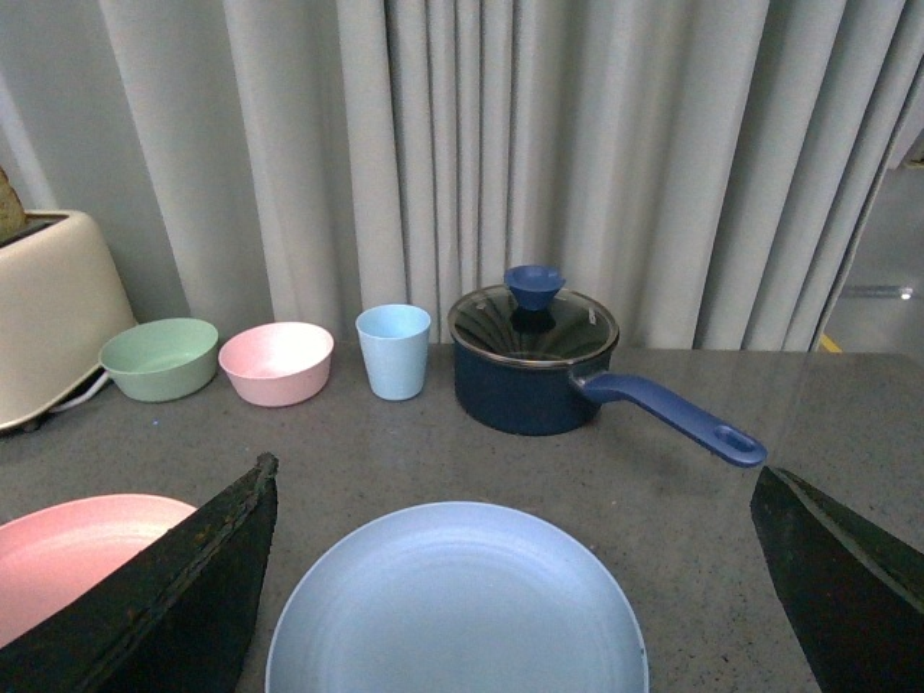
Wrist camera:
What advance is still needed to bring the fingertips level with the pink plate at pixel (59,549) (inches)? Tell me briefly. 8.2 inches along the approach axis.
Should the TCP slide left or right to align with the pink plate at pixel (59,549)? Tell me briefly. Left!
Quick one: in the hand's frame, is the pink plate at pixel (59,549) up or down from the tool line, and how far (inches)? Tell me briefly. Around 10.2 inches down, I think.
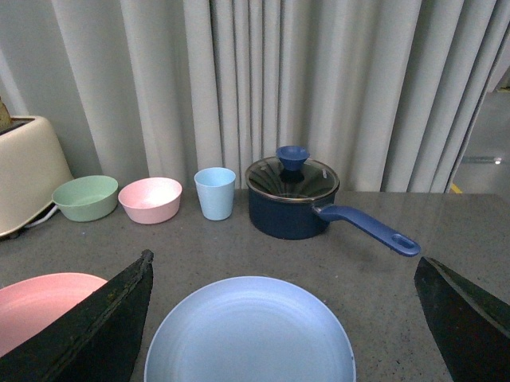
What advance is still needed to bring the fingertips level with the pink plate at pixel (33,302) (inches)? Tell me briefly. 8.2 inches along the approach axis.
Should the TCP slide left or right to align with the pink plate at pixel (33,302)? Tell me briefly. Left!
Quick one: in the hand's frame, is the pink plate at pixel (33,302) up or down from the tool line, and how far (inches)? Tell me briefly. Around 10.2 inches down, I think.
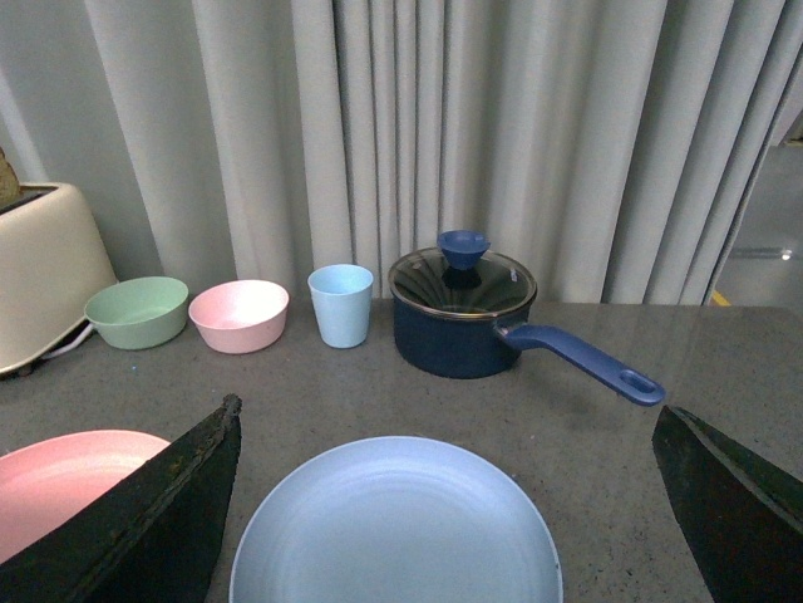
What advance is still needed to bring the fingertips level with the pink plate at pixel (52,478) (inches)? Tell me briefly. 8.2 inches along the approach axis.
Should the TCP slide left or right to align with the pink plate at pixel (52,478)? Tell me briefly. Left!
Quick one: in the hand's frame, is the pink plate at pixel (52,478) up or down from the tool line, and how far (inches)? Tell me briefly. Around 10.2 inches down, I think.
